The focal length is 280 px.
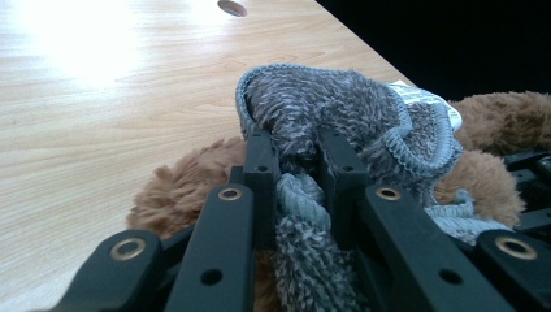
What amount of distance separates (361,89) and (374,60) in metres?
0.449

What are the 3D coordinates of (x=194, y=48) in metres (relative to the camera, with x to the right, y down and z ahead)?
(-0.097, -0.130, 0.342)

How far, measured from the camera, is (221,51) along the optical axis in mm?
361

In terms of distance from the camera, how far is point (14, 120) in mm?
206

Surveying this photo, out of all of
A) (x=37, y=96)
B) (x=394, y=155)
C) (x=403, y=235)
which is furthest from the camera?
(x=37, y=96)

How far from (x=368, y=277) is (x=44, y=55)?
12.56 inches

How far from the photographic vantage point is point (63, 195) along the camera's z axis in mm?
186

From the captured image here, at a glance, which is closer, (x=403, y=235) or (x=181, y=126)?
(x=403, y=235)

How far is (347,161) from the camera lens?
0.289ft

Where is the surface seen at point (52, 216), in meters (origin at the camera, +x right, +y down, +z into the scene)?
(-0.140, 0.038, 0.176)

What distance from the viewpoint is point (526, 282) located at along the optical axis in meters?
0.052

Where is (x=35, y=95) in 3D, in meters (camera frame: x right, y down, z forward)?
(-0.192, -0.048, 0.224)

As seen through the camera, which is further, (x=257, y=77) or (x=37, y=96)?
(x=37, y=96)

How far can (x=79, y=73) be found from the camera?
0.836ft

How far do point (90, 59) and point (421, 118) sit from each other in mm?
294

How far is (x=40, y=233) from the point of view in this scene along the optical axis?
168mm

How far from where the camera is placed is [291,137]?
0.341ft

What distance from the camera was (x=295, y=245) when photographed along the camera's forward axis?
0.269 ft

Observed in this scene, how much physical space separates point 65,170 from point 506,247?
0.786 ft

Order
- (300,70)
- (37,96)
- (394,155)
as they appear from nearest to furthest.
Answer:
(394,155) < (300,70) < (37,96)

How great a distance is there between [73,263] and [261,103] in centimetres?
15.0

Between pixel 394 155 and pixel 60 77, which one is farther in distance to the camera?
pixel 60 77

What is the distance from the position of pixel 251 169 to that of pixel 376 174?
5.8cm
